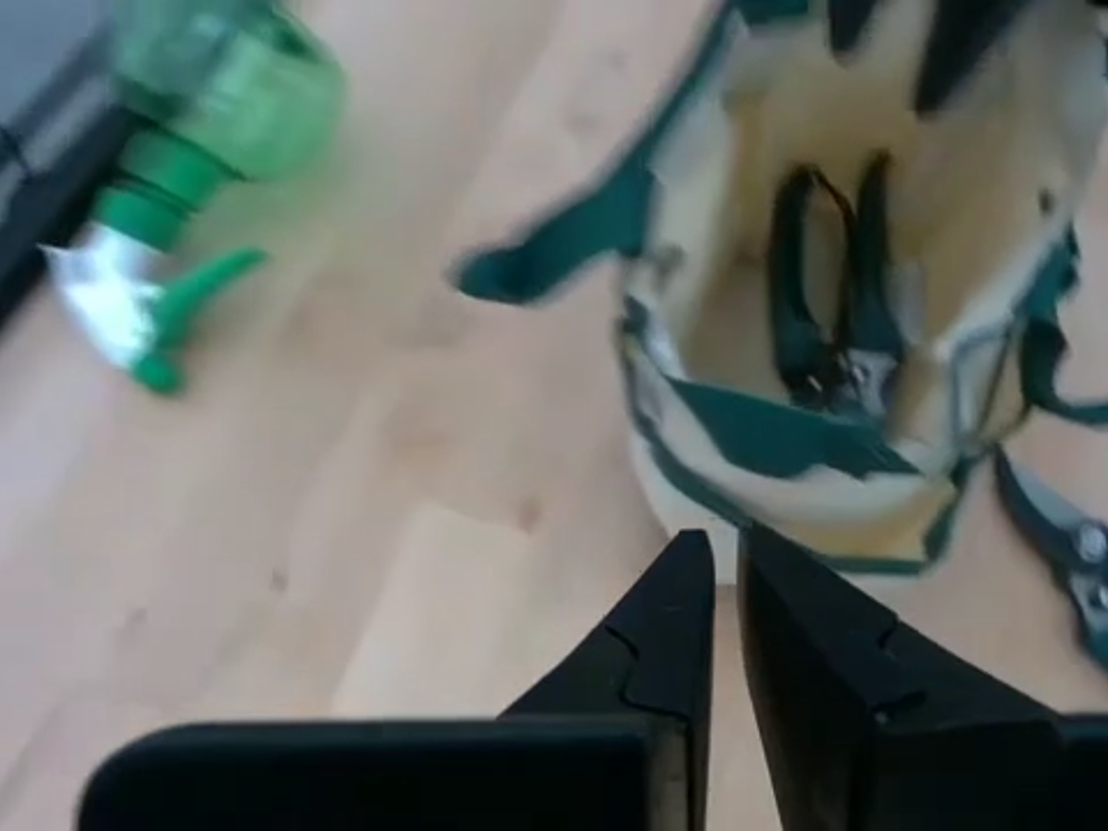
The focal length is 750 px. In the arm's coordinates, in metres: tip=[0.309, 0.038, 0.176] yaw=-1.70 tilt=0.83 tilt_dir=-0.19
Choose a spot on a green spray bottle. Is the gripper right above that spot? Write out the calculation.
Green spray bottle: pixel (229, 77)
Going straight down, the gripper lands at: (644, 708)
Error right in the image ≈ -0.181 m
Error up in the image ≈ 0.242 m
Image right, in the arm's axes = (cos(yaw), sin(yaw)) = (cos(-1.70), sin(-1.70)) = (-0.129, -0.992)
Image up, in the arm's axes = (-sin(yaw), cos(yaw)) = (0.992, -0.129)
Move = error right × image right + error up × image up = -0.181 × (-0.129, -0.992) + 0.242 × (0.992, -0.129) = (0.263, 0.148) m
New position = tip + move = (0.309, 0.038) + (0.263, 0.148) = (0.572, 0.186) m
Length of the move = √(0.263² + 0.148²) = 0.302 m
Lined up (within 0.02 m)? 0.302 ≥ 0.02, so no
